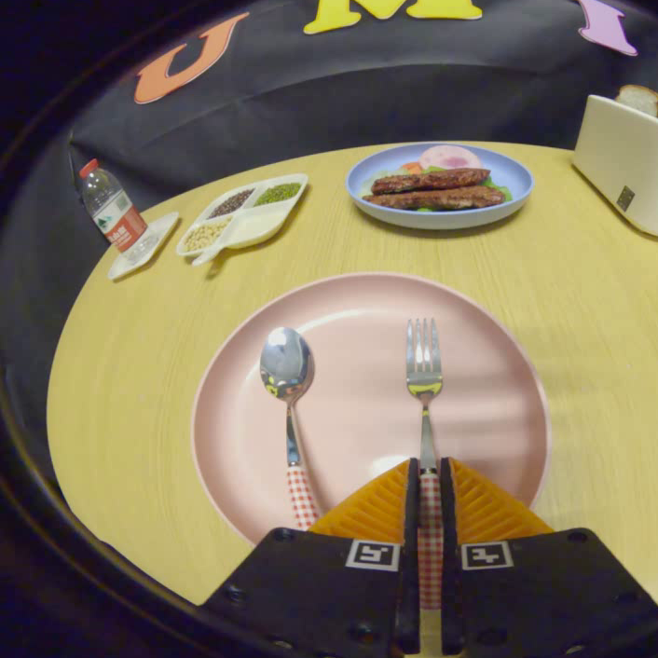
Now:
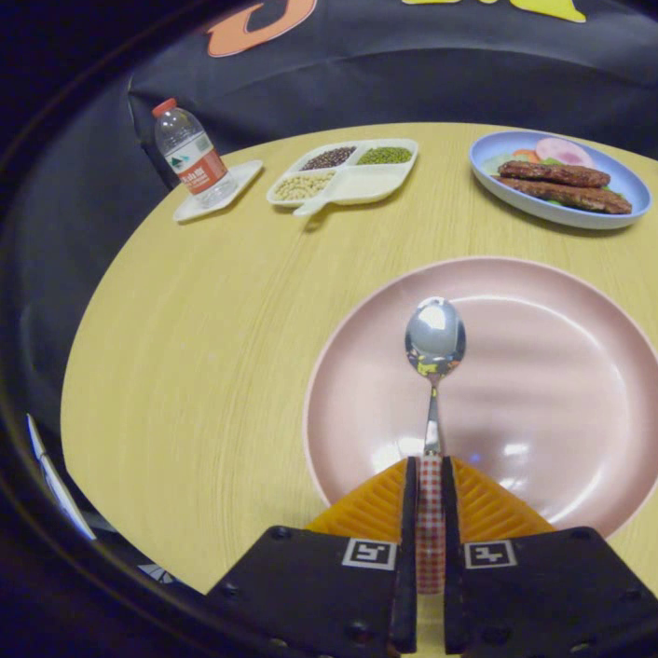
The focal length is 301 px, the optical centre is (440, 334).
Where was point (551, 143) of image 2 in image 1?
[436, 151]
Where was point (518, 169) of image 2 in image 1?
[387, 184]
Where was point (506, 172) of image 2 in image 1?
[376, 190]
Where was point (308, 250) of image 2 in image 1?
[208, 295]
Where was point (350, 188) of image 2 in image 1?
[244, 231]
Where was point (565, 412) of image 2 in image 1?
[430, 417]
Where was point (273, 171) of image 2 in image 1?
[187, 221]
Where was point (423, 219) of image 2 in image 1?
[300, 250]
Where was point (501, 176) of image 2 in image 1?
[373, 195]
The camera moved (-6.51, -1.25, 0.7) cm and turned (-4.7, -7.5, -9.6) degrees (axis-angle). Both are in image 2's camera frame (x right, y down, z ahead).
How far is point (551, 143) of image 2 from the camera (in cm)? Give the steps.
Match in image 1: (436, 151)
Lens distortion: too large to triangulate
Depth ≈ 30.3 cm
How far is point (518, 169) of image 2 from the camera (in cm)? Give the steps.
Match in image 1: (387, 184)
Lens distortion: too large to triangulate
Depth ≈ 24.0 cm
